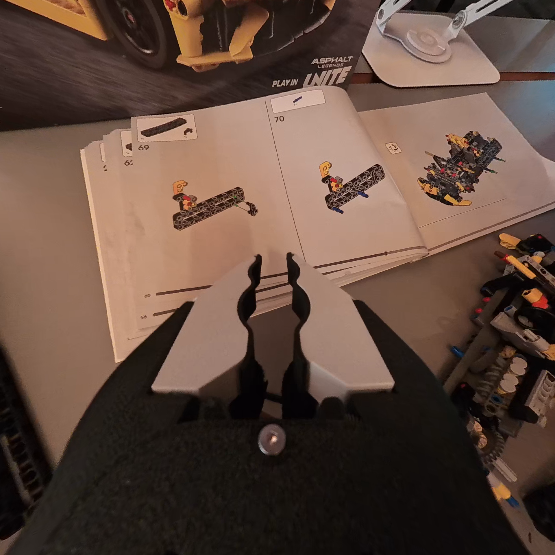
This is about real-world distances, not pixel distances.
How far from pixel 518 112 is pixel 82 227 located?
0.569 m

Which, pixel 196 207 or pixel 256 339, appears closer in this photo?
pixel 256 339

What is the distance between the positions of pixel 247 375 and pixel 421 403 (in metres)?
0.048

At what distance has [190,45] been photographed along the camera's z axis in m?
0.193

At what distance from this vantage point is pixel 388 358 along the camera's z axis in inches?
2.81

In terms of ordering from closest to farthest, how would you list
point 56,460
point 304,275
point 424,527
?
point 424,527
point 304,275
point 56,460

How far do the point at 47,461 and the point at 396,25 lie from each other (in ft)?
2.053

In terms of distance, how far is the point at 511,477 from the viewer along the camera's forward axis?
157 mm

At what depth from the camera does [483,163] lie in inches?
11.30

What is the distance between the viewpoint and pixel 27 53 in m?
0.164

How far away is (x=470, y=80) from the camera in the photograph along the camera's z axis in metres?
0.344

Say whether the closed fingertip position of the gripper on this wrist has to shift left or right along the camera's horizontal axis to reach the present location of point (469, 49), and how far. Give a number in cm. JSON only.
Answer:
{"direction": "right", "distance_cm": 30.8}

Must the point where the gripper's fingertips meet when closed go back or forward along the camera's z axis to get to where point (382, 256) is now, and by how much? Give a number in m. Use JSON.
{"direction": "forward", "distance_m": 0.051}

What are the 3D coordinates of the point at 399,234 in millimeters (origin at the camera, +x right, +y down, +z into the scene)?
(111, -39, 211)

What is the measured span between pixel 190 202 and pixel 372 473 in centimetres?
21.3

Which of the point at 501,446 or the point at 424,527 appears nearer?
the point at 424,527

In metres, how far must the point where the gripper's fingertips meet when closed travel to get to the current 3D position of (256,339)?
0.069

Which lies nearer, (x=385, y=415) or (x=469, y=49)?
(x=385, y=415)

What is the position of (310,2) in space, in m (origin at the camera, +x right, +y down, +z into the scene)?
(0.028, -0.232, 0.196)

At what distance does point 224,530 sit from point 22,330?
0.200 meters

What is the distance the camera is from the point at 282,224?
20.9 cm

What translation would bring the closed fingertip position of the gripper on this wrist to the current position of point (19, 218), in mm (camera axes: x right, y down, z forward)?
(-199, -31, 27)

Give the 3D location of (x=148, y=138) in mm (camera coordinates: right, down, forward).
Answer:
(-122, -131, 220)

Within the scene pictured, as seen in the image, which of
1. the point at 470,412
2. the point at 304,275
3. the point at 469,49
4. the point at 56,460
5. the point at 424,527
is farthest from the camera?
the point at 469,49

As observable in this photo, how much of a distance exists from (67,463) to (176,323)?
4.2 cm

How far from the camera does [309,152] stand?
22.8 cm

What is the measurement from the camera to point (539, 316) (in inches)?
7.04
